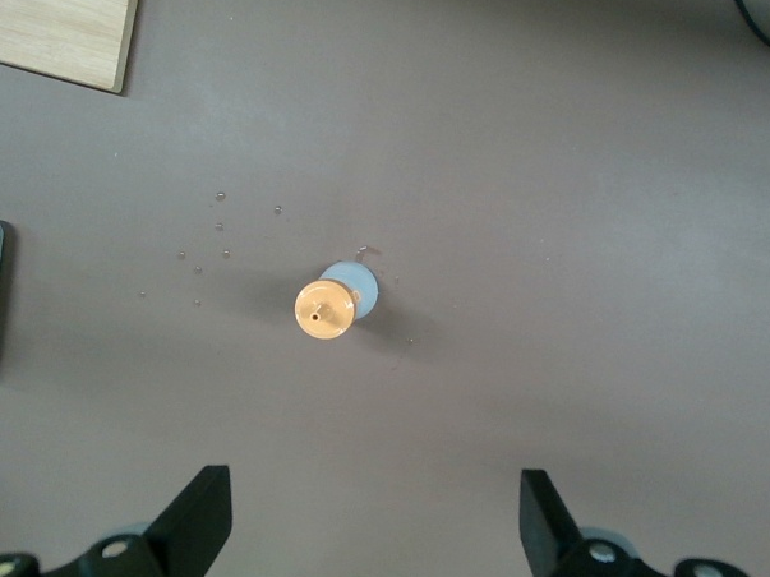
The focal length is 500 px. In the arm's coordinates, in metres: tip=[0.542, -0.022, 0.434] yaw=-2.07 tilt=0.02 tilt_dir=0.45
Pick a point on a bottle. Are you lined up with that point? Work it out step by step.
Bottle: pixel (336, 304)
Where the gripper would land: (405, 311)
Error right in the picture: about -0.057 m
Error up in the picture: about 0.028 m
Picture right, in the arm's axes = (cos(yaw), sin(yaw)) = (cos(-2.07), sin(-2.07)) = (-0.479, -0.878)
Picture up, in the arm's axes = (-sin(yaw), cos(yaw)) = (0.878, -0.479)
Move = error right * picture right + error up * picture up = -0.057 * (-0.479, -0.878) + 0.028 * (0.878, -0.479) = (0.052, 0.037) m
Goal = tip + move = (0.542, -0.022) + (0.052, 0.037) = (0.594, 0.015) m
Distance to move = sqrt(0.052^2 + 0.037^2) = 0.064 m
Lined up (within 0.02 m)? 0.064 >= 0.02, so no
